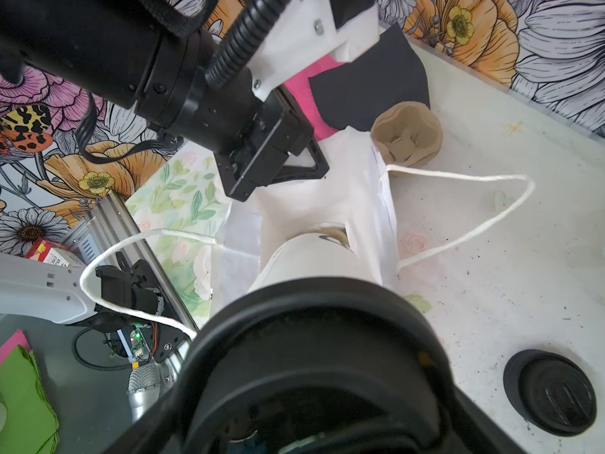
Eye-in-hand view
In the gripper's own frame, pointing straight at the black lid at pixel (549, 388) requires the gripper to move down.
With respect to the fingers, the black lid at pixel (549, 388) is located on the right.
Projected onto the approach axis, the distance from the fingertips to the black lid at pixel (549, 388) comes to 13.8 cm.
